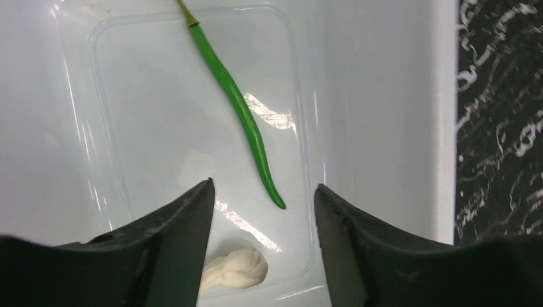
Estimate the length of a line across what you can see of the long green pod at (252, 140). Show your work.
Actual size ≈ 21.7 cm
Edge pixels: (193, 17), (285, 207)
Apparent size = √((285 - 193)² + (207 - 17)²) = 211 px
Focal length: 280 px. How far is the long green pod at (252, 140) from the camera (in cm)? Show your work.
Depth = focal length × actual size / apparent size = 280 × 21.7 / 211 = 28.8 cm
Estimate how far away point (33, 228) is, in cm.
27.9
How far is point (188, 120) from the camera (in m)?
0.28
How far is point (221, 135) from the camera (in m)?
0.29
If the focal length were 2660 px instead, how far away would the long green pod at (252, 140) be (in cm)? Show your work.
Depth = focal length × actual size / apparent size = 2660 × 21.7 / 211 = 273.6 cm
